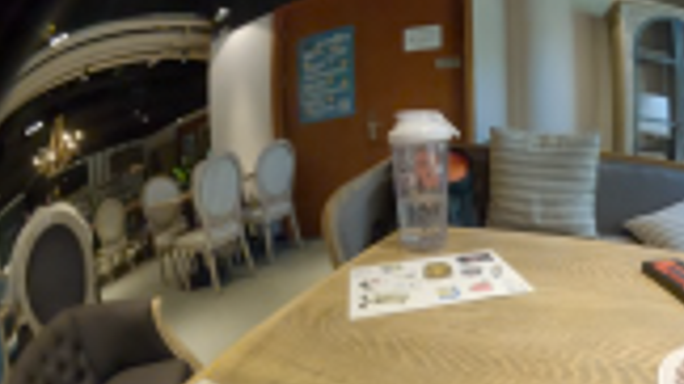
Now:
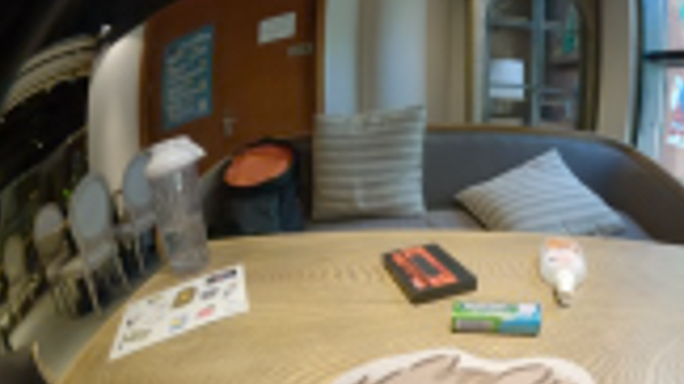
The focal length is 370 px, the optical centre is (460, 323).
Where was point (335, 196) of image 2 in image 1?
[513, 208]
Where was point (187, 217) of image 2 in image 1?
[440, 192]
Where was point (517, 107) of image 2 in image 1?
[662, 142]
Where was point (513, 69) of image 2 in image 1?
[658, 104]
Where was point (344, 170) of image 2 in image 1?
[522, 185]
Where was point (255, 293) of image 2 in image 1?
[531, 277]
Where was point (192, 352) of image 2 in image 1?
[488, 321]
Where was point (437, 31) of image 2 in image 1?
[583, 59]
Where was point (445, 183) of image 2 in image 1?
[614, 210]
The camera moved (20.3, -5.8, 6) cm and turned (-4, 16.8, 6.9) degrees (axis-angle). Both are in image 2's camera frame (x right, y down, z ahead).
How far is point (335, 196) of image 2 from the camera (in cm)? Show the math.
In image 1: (513, 208)
Lens distortion: too large to triangulate
Depth by eye ≈ 123.2 cm
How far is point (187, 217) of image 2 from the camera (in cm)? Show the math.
In image 1: (440, 192)
Lens distortion: too large to triangulate
Depth by eye ≈ 42.6 cm
